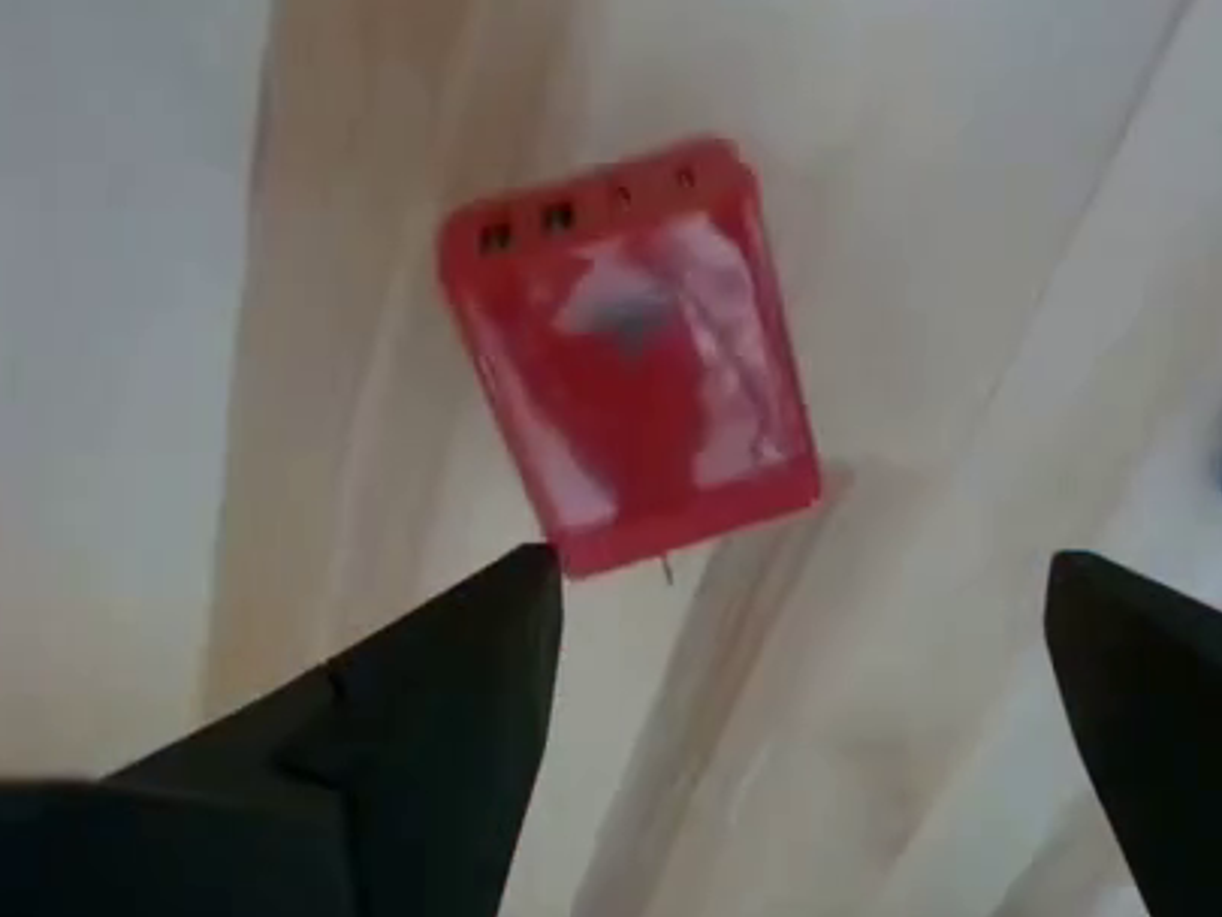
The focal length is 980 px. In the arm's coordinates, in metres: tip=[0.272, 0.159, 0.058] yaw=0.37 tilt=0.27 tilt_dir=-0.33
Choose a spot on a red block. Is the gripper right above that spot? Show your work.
Red block: at (604, 266)
Going straight down, the gripper lands at: (728, 397)
Error right in the image: about -0.017 m
Error up in the image: about 0.022 m
Image right, in the arm's axes = (cos(yaw), sin(yaw)) = (cos(0.37), sin(0.37)) = (0.932, 0.362)
Image up, in the arm's axes = (-sin(yaw), cos(yaw)) = (-0.362, 0.932)
Move = error right * image right + error up * image up = -0.017 * (0.932, 0.362) + 0.022 * (-0.362, 0.932) = (-0.024, 0.014) m
Target = tip + move = (0.272, 0.159) + (-0.024, 0.014) = (0.248, 0.173) m
Distance to move = sqrt((-0.024)^2 + 0.014^2) = 0.028 m
Lined up (within 0.02 m)? 0.028 >= 0.02, so no
